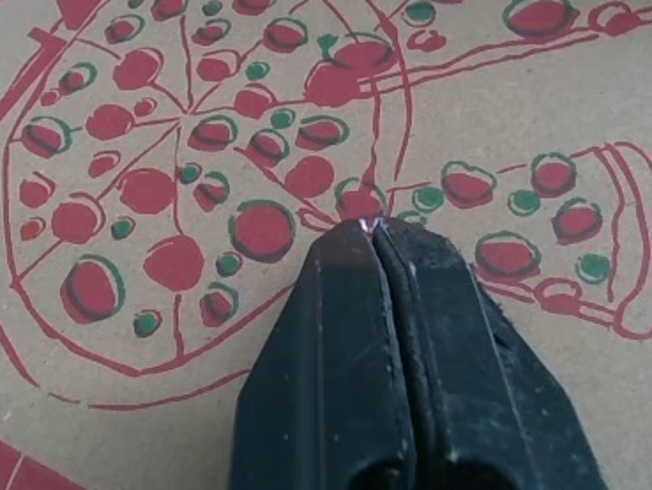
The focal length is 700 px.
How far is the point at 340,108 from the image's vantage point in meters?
0.120

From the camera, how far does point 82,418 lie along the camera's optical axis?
0.098 metres

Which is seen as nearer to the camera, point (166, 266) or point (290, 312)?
point (290, 312)

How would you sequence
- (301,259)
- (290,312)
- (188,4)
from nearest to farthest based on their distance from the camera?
(290,312)
(301,259)
(188,4)

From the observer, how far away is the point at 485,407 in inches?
2.47

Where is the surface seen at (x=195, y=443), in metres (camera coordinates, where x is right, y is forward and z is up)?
(-0.017, 0.094, -0.026)

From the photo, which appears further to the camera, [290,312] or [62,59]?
[62,59]

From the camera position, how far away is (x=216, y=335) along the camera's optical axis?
10.2 cm

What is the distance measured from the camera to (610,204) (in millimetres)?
105

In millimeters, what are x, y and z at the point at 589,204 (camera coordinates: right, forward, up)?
(40, 105, 6)

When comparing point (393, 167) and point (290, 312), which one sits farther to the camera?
point (393, 167)

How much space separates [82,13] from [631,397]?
0.122 metres

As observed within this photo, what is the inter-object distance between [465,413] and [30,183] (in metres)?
0.089

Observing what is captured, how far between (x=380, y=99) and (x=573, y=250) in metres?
0.041

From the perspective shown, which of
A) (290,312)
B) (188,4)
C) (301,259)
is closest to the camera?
(290,312)

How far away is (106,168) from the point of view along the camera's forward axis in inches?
4.69

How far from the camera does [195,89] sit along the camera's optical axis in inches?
4.96

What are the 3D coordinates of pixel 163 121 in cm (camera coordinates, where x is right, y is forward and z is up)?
(-2.9, 12.3, 2.2)

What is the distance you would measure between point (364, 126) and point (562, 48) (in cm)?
3.8

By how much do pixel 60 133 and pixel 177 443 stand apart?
6.2 cm

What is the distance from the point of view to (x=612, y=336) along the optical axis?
0.311ft

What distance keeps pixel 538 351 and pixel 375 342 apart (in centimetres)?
3.6

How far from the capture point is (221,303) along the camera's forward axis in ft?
0.341
